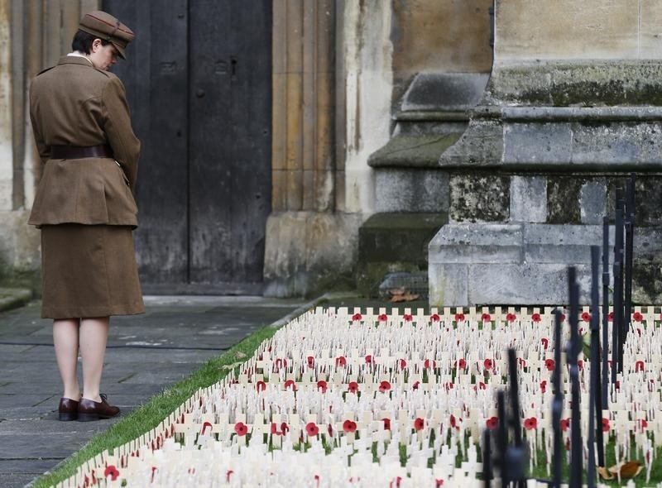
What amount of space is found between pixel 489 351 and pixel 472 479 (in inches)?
189

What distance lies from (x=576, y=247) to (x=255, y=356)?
422 centimetres

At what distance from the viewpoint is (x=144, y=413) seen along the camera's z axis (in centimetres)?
1035

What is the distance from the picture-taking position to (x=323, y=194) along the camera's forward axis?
2086 centimetres

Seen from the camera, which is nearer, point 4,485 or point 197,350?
point 4,485

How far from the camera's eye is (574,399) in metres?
6.31

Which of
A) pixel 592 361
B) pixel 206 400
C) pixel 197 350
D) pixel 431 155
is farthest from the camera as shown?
pixel 431 155

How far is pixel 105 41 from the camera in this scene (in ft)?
36.0

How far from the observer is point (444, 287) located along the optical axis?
16.1 m

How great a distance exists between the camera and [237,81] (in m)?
21.4

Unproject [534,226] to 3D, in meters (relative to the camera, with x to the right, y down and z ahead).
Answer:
(1.21, -0.11, 15.98)

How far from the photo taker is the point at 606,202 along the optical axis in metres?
15.9

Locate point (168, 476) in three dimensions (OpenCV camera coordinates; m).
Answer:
(-0.44, 0.63, 7.30)

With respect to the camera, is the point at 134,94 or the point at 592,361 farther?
the point at 134,94

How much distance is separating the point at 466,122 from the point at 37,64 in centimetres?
354

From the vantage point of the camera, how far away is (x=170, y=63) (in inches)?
848

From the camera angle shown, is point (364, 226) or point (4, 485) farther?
point (364, 226)

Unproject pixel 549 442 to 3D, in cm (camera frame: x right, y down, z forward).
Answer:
(68, 61, 829)

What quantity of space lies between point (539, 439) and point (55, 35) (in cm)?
1324

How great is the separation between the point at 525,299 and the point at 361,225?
464 centimetres

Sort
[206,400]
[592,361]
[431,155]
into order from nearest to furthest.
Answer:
[592,361] → [206,400] → [431,155]

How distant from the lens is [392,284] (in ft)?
61.1

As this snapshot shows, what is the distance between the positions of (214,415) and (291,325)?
16.0 feet
